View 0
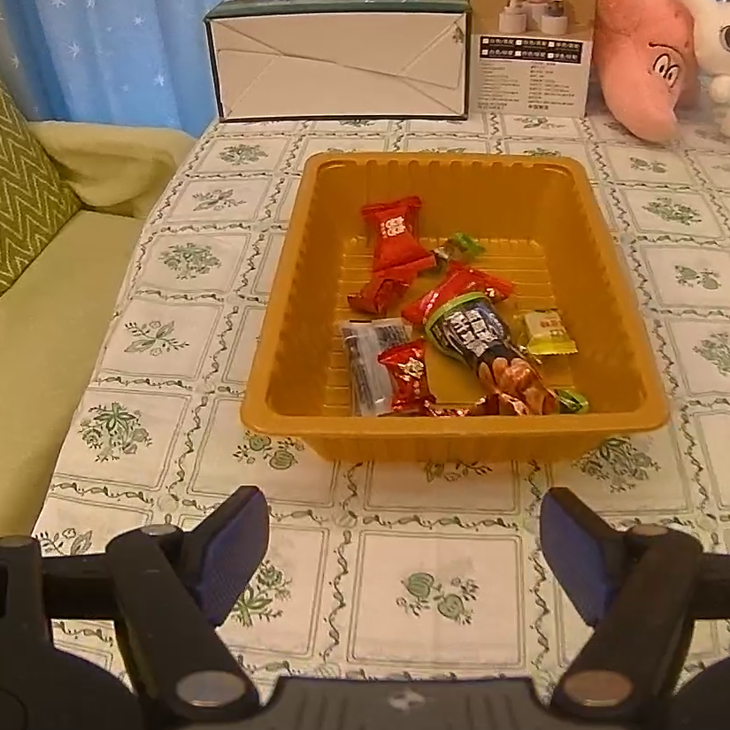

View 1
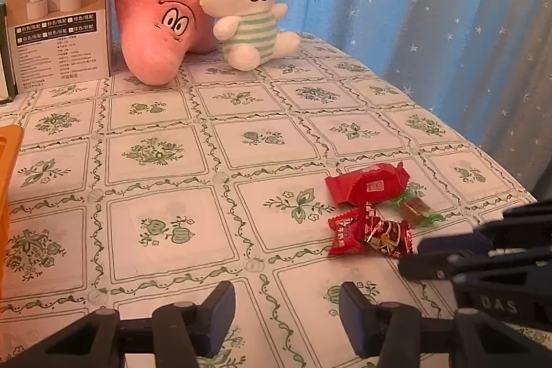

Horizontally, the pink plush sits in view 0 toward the right.
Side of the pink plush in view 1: left.
